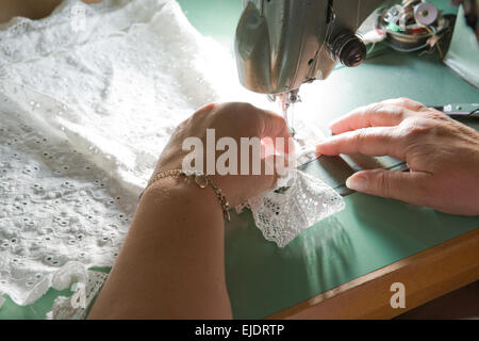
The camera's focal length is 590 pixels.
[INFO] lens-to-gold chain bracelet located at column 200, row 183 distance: 47 centimetres
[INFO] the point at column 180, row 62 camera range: 64 centimetres
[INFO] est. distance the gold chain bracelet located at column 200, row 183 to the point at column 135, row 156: 10 centimetres
